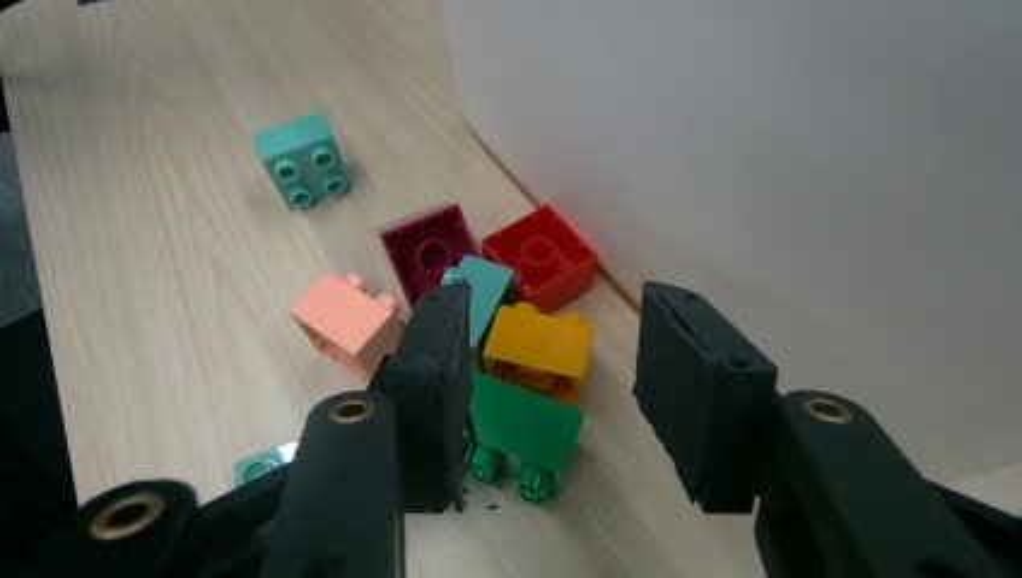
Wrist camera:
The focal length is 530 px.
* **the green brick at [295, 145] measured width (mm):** 30
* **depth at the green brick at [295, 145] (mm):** 219
